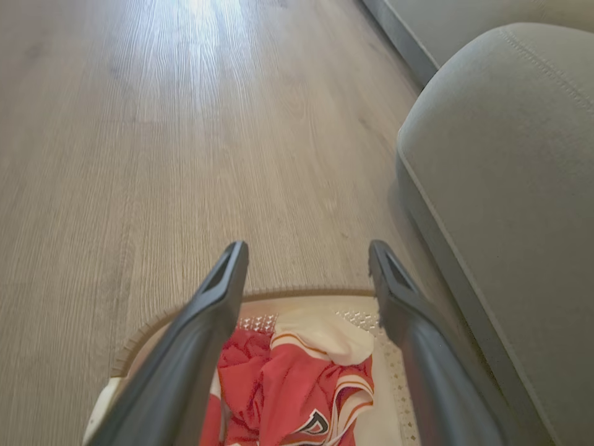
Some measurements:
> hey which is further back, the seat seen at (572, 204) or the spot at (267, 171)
the spot at (267, 171)
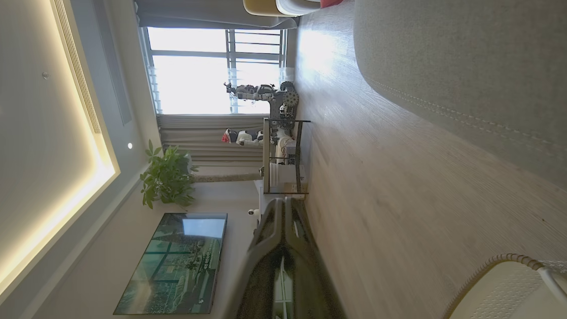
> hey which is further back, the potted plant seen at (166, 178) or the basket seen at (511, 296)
the potted plant
